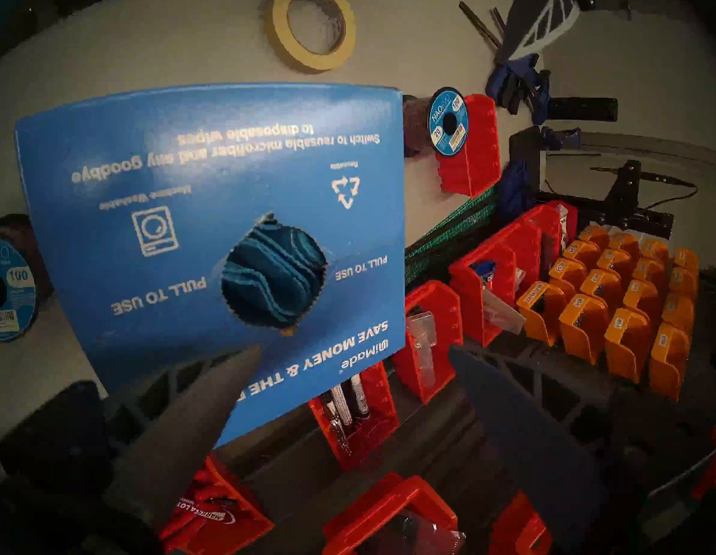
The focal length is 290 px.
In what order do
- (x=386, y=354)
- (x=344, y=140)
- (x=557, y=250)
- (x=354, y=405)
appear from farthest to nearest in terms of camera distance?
(x=557, y=250) > (x=354, y=405) > (x=386, y=354) > (x=344, y=140)

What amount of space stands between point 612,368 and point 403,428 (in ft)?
1.147

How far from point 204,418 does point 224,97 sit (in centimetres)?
11.7

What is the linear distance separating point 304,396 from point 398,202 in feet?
0.445

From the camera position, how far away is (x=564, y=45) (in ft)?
5.092

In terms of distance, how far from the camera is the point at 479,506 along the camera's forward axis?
32.2 centimetres

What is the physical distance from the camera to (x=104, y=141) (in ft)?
0.285

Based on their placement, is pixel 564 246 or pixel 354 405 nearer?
pixel 354 405

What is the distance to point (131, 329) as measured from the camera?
0.367 ft

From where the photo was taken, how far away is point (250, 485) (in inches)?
14.69

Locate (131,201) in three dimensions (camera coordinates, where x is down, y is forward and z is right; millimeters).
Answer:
(-29, 99, -86)

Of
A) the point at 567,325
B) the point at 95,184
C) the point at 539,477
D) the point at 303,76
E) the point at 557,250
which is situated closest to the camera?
the point at 539,477

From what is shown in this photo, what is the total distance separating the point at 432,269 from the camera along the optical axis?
0.604m

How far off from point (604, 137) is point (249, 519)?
2.574m

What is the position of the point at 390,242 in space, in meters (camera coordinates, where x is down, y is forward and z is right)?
(-0.022, 0.186, 0.021)

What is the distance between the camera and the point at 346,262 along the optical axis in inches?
6.66

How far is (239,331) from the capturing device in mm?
143

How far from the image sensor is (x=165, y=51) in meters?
0.245

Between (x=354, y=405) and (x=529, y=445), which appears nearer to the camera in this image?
(x=529, y=445)

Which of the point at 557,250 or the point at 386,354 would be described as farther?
the point at 557,250

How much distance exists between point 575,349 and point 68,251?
61.0 centimetres

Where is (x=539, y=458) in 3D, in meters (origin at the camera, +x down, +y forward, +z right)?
(0.044, 0.064, 0.045)

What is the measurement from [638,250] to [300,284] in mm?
795
